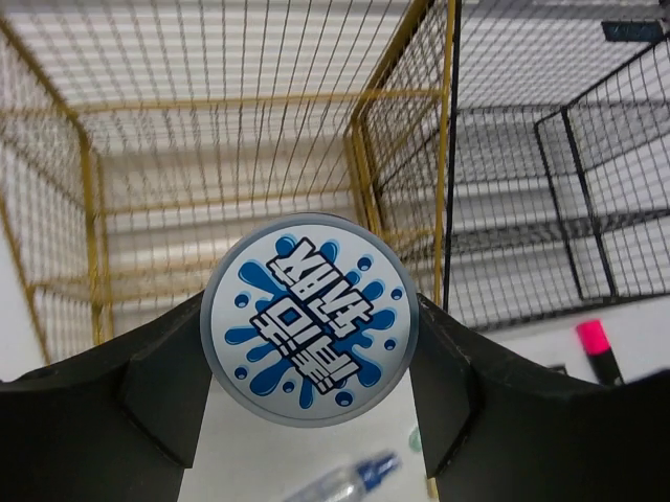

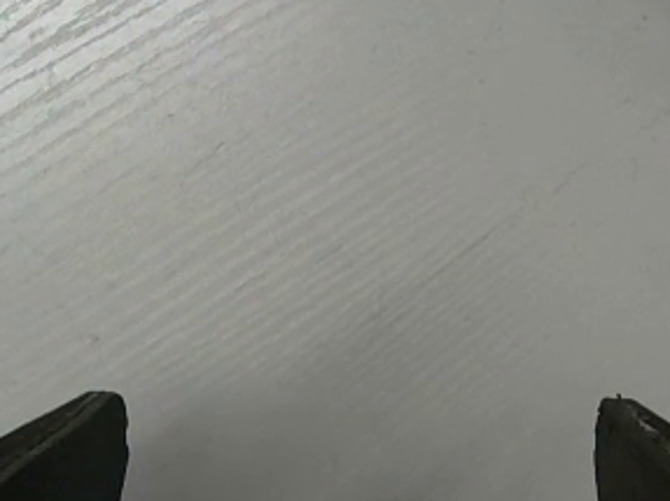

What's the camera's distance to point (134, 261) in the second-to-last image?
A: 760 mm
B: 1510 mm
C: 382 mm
C
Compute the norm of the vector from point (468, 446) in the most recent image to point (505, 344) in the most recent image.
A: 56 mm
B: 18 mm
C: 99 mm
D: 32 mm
D
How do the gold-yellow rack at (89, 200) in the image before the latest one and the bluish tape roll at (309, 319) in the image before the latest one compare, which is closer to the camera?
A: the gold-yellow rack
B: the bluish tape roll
B
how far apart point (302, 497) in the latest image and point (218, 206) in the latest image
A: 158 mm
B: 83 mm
B
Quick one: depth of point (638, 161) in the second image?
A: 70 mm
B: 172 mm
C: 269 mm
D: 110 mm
C
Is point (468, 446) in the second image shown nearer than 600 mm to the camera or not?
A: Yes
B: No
A
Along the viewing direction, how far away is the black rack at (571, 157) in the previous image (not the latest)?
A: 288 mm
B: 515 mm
B
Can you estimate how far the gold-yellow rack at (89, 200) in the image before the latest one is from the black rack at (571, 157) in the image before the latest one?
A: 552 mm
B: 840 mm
A
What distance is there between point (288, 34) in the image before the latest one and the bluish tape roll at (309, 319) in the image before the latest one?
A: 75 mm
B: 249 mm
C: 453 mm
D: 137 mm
C
